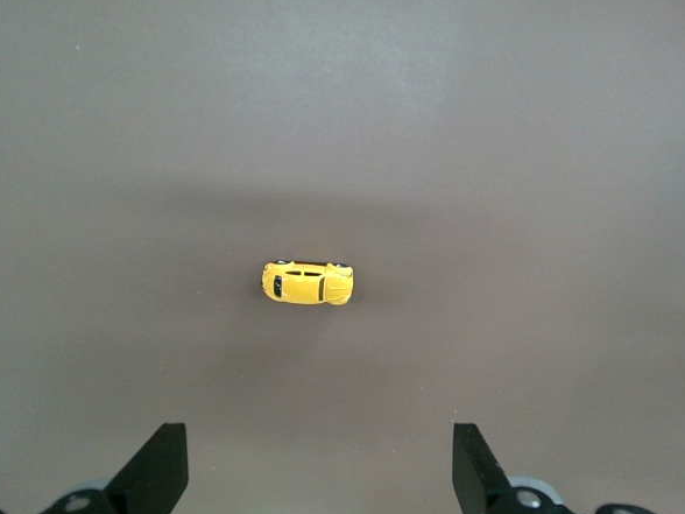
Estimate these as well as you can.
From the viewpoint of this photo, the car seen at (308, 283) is 0.510 metres away.
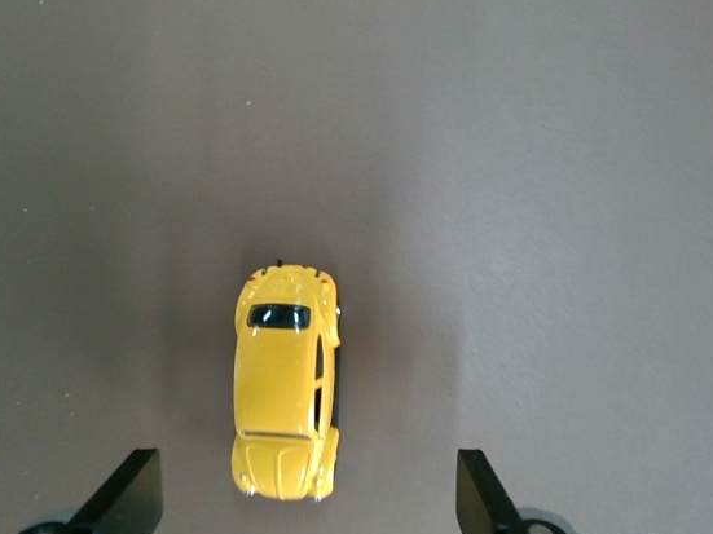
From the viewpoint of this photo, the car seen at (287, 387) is 0.201 metres away.
